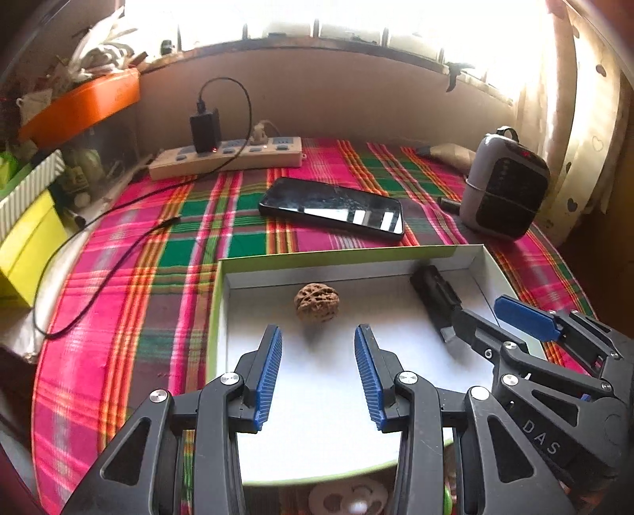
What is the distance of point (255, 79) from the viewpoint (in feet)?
1.16

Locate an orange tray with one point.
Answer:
(83, 105)

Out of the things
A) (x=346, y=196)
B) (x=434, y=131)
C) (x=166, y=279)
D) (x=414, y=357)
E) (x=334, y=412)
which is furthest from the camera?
(x=434, y=131)

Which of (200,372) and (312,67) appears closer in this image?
(200,372)

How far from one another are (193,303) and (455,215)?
1.074 feet

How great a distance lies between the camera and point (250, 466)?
0.11 metres

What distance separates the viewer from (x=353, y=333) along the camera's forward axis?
6.83 inches

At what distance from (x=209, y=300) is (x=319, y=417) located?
4.86 inches

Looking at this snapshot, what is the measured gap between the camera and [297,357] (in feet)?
0.52

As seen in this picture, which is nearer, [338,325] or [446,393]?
[446,393]

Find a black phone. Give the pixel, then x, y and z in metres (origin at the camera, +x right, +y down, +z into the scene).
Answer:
[333, 208], at (0.018, -0.066, 0.259)

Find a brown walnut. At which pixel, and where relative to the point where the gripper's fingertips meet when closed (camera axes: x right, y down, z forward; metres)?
(317, 303), offset (0.001, -0.013, 0.026)

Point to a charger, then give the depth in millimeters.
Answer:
[206,131], 301 millimeters

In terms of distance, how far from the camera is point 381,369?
0.08 meters

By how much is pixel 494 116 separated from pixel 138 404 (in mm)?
820

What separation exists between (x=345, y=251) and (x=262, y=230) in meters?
0.10

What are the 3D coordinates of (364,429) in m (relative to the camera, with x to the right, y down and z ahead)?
(0.030, 0.101, 0.128)

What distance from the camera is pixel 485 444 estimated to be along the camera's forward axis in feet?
0.14

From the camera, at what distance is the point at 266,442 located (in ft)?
0.39

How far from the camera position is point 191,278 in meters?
0.20

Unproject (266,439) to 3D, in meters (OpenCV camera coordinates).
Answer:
(-0.031, 0.104, 0.121)
